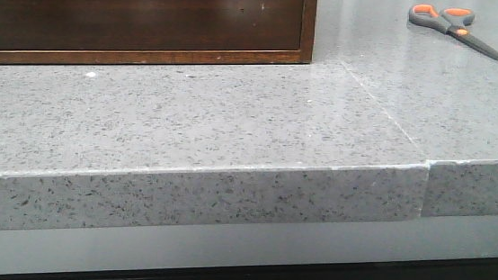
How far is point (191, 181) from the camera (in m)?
0.259
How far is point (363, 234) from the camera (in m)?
0.302
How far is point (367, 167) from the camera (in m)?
0.261
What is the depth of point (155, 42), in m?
0.413
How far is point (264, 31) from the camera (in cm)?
40.7
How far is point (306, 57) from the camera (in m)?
0.414
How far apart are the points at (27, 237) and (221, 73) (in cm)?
22.0
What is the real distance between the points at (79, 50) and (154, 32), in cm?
7.3
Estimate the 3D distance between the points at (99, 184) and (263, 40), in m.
0.219
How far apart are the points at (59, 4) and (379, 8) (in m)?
0.752
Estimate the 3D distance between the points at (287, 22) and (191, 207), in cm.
21.1
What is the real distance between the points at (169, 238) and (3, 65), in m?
0.248
